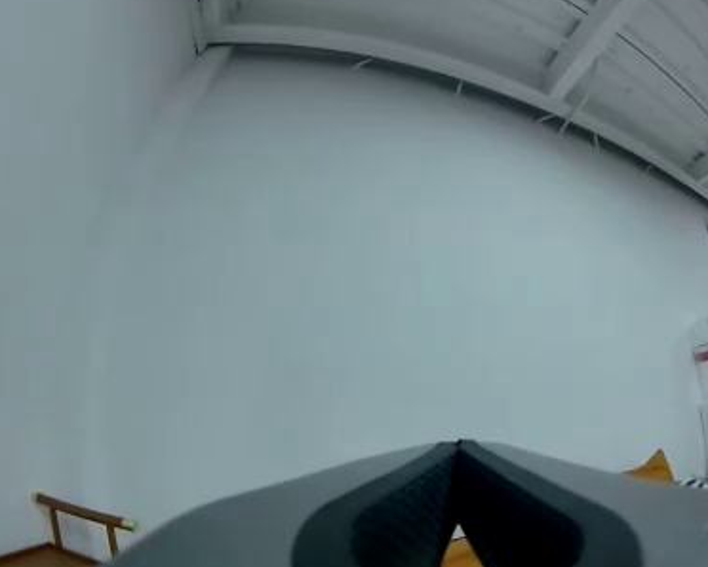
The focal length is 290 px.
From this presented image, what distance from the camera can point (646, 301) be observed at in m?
0.964

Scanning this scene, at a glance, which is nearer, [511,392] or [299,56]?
[511,392]

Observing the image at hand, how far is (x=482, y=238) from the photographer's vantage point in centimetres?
101.7

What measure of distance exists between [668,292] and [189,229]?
2.326 meters

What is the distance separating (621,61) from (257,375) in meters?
2.372

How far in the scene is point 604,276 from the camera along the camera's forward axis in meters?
0.999

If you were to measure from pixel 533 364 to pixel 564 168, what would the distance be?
118.5 cm

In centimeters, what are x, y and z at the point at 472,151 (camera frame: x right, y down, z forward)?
(52.0, -63.9, 121.1)

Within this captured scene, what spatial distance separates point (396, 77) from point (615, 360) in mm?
1789

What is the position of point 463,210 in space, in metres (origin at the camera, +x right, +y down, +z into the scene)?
(0.416, -0.299, 1.063)

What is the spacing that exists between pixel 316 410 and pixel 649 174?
2.813 m

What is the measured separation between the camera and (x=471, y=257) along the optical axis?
0.981 m

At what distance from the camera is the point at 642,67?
3.076 ft

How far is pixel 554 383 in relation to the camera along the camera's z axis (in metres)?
0.800

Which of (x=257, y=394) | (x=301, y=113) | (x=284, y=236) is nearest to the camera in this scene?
(x=257, y=394)

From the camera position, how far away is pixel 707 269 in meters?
1.114

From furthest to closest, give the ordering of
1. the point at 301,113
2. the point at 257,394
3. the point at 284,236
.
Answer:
the point at 301,113 → the point at 284,236 → the point at 257,394

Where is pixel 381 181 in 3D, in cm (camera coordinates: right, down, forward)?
(9.2, -38.8, 108.2)

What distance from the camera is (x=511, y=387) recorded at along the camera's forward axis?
0.797 m

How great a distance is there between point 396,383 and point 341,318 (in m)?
0.249

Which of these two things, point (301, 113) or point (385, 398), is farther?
point (301, 113)

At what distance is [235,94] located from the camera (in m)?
1.220
